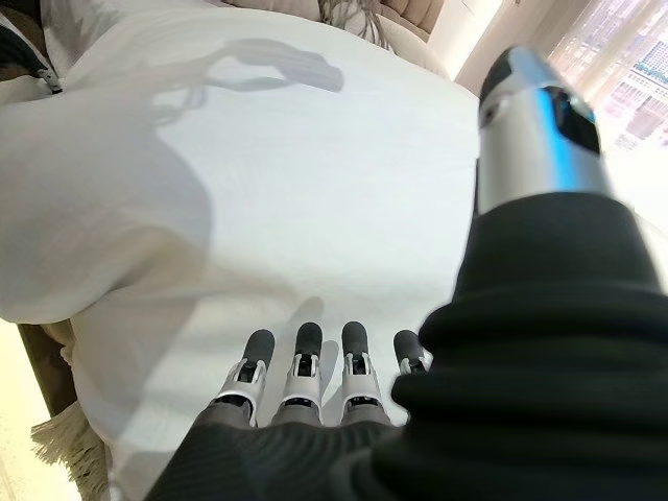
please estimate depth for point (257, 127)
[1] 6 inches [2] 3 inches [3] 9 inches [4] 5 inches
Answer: 3
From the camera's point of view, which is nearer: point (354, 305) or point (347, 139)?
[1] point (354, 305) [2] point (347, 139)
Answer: 1
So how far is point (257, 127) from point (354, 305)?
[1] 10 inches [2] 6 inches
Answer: 2
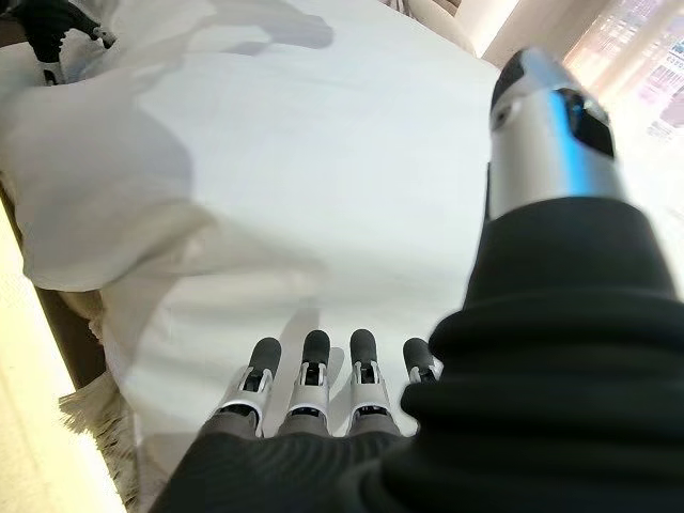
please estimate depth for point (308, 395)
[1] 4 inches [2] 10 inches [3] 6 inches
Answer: 1
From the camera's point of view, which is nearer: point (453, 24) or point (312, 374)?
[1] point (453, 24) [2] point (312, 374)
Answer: 2
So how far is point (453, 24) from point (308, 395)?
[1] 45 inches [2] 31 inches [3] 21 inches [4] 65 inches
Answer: 4
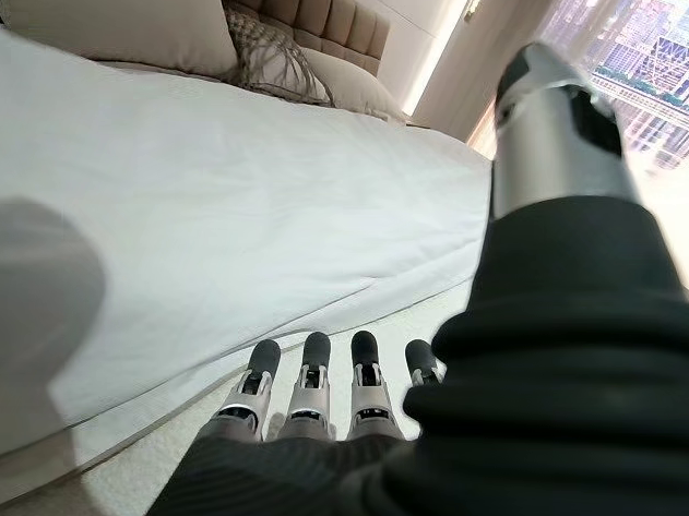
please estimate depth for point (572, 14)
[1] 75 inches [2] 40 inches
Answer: 1
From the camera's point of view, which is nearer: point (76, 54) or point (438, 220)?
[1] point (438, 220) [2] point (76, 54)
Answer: 1
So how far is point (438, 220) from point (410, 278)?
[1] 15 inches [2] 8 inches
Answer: 2
